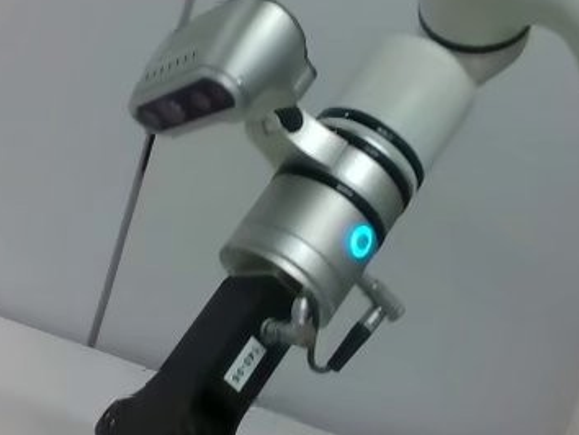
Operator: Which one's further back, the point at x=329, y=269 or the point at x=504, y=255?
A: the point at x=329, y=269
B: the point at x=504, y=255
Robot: B: the point at x=504, y=255
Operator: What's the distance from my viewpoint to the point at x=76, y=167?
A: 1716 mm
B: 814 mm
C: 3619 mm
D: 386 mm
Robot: B: 814 mm
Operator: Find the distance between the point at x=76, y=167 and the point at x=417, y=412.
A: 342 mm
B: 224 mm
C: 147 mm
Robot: A: 342 mm
